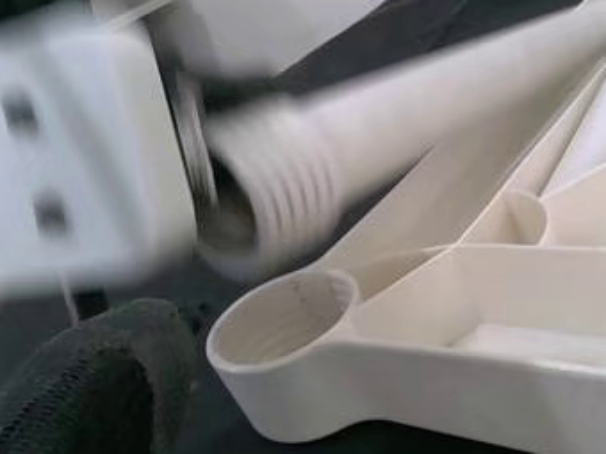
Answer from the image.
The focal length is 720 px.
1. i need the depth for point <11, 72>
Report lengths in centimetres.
~13.6 cm
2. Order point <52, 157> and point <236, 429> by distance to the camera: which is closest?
Point <52, 157>
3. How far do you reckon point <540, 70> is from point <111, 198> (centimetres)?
~24.7 cm
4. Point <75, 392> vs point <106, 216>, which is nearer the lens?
Point <75, 392>
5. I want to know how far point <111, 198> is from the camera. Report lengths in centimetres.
~13.7 cm
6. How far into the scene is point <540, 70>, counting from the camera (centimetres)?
~32.5 cm
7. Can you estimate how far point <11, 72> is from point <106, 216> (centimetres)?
~3.1 cm
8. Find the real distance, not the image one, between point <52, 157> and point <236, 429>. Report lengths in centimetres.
~15.0 cm
